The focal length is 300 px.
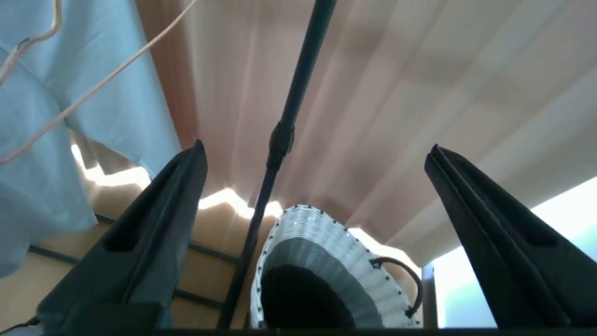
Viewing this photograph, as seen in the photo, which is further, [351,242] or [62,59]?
[351,242]

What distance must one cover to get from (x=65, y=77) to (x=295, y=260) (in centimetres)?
71.5

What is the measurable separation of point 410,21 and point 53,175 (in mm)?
740

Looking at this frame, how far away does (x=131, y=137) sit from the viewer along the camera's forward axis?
0.613m

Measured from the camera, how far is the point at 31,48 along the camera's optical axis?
1.324 ft

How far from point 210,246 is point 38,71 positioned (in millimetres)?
754

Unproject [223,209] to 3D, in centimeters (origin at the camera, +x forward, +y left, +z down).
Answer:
(113.3, 28.4, 15.4)

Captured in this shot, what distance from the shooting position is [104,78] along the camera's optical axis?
48.2 cm

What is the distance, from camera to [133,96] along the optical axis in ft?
1.769

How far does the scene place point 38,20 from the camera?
0.382 metres

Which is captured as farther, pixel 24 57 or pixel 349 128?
pixel 349 128

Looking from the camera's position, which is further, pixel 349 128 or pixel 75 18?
pixel 349 128

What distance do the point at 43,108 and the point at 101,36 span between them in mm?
158

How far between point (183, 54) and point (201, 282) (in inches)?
28.05

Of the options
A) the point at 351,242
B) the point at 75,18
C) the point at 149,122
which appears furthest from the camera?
the point at 351,242

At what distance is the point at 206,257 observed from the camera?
1.036 meters

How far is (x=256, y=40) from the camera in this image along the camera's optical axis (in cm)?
62.4

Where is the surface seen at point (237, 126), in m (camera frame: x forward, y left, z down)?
(0.844, 0.172, -0.118)

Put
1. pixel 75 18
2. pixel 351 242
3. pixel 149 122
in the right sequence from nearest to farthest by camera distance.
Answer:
pixel 75 18 → pixel 149 122 → pixel 351 242

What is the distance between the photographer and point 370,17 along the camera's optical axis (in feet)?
1.839

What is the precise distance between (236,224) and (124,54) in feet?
2.470

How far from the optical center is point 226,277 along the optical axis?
3.343 ft

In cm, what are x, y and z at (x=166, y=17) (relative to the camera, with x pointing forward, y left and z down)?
(60.8, 27.1, -30.9)
